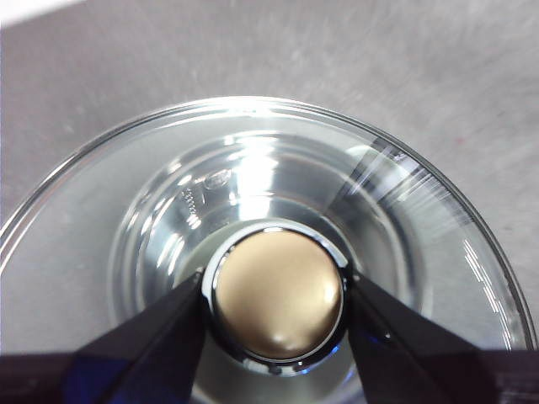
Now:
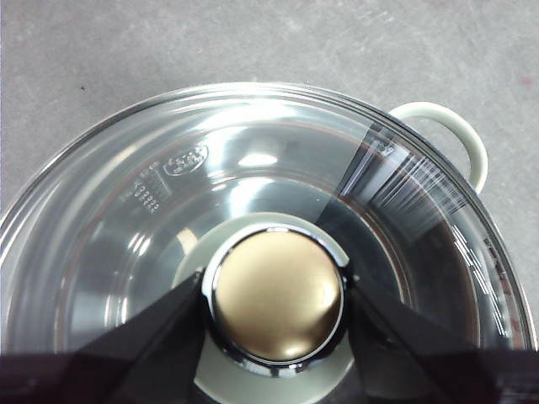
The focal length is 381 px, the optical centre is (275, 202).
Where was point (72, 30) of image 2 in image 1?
[131, 95]
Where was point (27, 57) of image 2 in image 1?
[97, 112]
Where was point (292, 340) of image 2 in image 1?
moved
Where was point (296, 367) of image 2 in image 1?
moved
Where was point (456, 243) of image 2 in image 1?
[379, 216]
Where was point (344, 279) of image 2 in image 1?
on the gripper
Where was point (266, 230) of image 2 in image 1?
moved
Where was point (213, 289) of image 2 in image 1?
moved
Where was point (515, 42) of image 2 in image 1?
[452, 113]
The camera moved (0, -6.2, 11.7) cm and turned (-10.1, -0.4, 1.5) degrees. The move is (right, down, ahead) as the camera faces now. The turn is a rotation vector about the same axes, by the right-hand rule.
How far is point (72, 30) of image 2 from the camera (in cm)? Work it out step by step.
In image 1: (131, 95)
Lens distortion: small
Corrected for the turn = (131, 95) rotated by (10.1, 0.4, -1.5) degrees = (121, 23)
Shift in x = 121 - 72 = 49 px
Pixels from centre = 121 - 275 = -154 px
Depth = (focal length * move right - pixels from centre * move ahead) / shift = (381 * 0 - (-154) * 11.7) / 49 = (0 - (-1801.8)) / 49 = 1801.8 / 49 = 36.8 cm
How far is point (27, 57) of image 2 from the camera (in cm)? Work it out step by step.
In image 1: (97, 112)
Lens distortion: small
Corrected for the turn = (97, 112) rotated by (10.1, 0.4, -1.5) degrees = (87, 43)
Shift in x = 87 - 27 = 60 px
Pixels from centre = 87 - 275 = -188 px
Depth = (focal length * move right - pixels from centre * move ahead) / shift = (381 * 0 - (-188) * 11.7) / 60 = (0 - (-2199.6)) / 60 = 2199.6 / 60 = 36.7 cm
